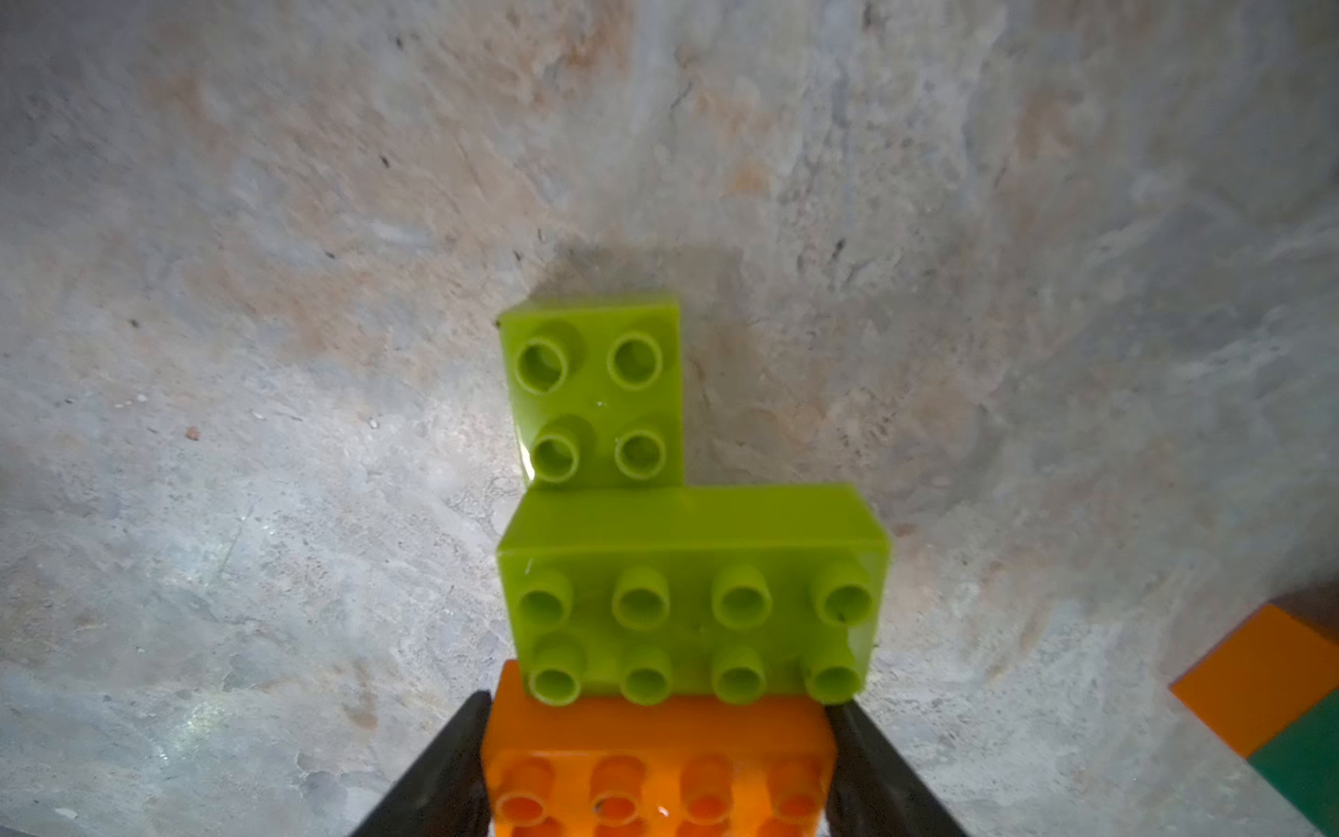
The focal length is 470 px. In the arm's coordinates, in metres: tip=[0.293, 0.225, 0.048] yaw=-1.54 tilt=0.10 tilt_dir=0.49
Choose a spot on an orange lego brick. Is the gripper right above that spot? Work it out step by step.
Orange lego brick: pixel (656, 768)
Going straight down, the gripper lands at: (653, 709)
Offset right in the image ≈ 0.001 m
Offset up in the image ≈ 0.006 m, ignoring height (the point only appears below the landing spot because of the viewpoint)
Image right, in the arm's axes = (cos(yaw), sin(yaw)) = (cos(-1.54), sin(-1.54)) = (0.031, -1.000)
Image up, in the arm's axes = (-sin(yaw), cos(yaw)) = (1.000, 0.031)
Move = offset right * image right + offset up * image up = 0.001 * (0.031, -1.000) + 0.006 * (1.000, 0.031) = (0.006, -0.001) m
Target = tip + move = (0.293, 0.225) + (0.006, -0.001) = (0.299, 0.224) m
Distance to move = sqrt(0.006^2 + (-0.001)^2) = 0.006 m
Lined up (within 0.02 m)? 0.006 < 0.02, so yes
